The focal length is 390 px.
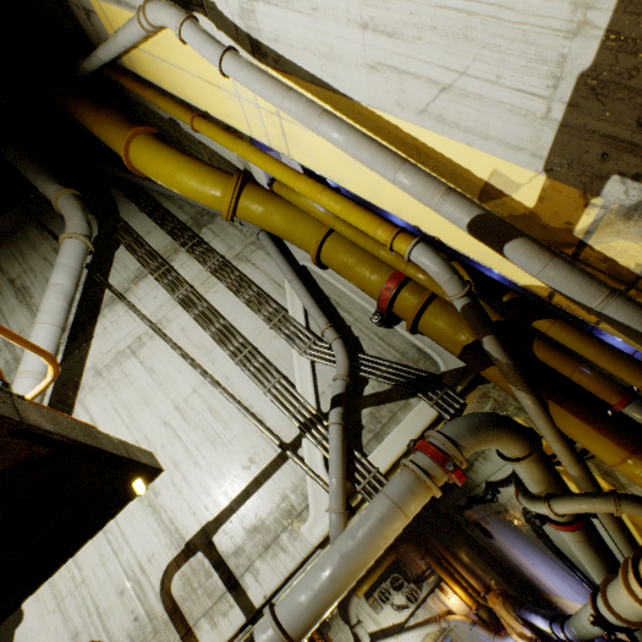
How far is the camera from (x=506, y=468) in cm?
844

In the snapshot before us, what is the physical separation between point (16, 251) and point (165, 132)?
16.3 feet

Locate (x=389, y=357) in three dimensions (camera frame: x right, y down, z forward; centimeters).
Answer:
(113, 63, 664)

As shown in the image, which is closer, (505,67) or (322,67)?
(505,67)

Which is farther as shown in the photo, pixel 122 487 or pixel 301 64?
pixel 301 64

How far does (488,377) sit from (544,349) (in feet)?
2.98

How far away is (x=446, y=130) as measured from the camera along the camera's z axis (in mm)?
3652

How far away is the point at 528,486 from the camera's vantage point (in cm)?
605

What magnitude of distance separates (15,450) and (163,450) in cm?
479

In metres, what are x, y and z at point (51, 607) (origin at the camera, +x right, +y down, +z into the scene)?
(-4.05, 4.31, 5.45)

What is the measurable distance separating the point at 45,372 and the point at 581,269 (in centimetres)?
751

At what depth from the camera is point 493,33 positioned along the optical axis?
9.32 ft

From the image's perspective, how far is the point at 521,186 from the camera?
11.5ft

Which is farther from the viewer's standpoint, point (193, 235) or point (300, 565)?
point (193, 235)

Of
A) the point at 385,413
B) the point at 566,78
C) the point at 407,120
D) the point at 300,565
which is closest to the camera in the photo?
the point at 566,78

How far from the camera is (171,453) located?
6382mm

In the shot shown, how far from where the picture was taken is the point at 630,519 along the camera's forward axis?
6067 mm

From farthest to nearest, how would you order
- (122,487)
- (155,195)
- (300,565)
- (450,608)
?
(450,608)
(155,195)
(300,565)
(122,487)

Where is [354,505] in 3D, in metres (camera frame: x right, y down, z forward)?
(0.47, 2.69, 5.62)

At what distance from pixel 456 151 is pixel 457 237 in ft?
3.46

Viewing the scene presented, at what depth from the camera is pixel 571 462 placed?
5.41 meters

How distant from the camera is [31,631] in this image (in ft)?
17.5

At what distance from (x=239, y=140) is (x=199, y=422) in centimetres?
471
